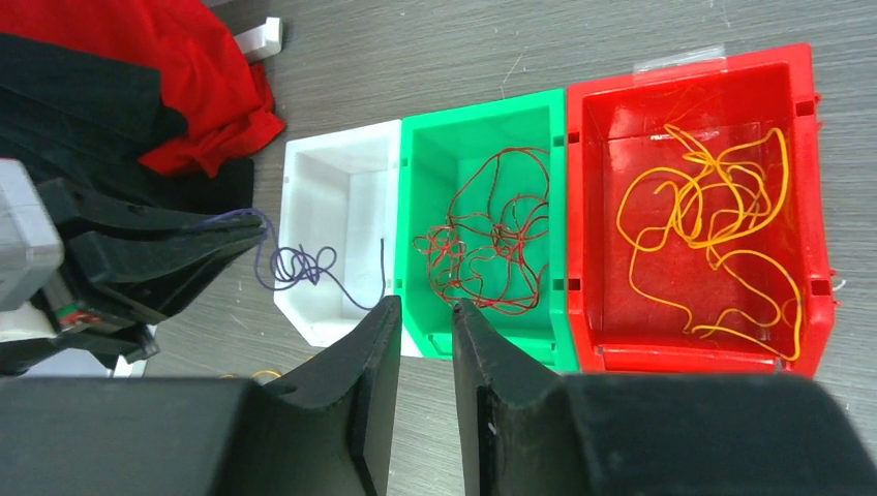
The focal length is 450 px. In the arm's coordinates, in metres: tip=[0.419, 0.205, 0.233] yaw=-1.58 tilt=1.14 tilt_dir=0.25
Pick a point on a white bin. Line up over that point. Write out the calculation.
White bin: at (339, 206)
Spot straight below the gripper: (566, 327)
Error right in the image ≈ -0.205 m
Error up in the image ≈ 0.120 m
Image right, in the arm's axes = (cos(yaw), sin(yaw)) = (cos(-1.58), sin(-1.58)) = (-0.009, -1.000)
Image up, in the arm's axes = (-sin(yaw), cos(yaw)) = (1.000, -0.009)
Move = error right * image right + error up * image up = -0.205 * (-0.009, -1.000) + 0.120 * (1.000, -0.009) = (0.122, 0.204) m
Target = tip + move = (0.419, 0.205) + (0.122, 0.204) = (0.541, 0.409) m
Distance to move = sqrt(0.122^2 + 0.204^2) = 0.238 m
Lined up before the move (within 0.02 m)? 0.238 >= 0.02, so no
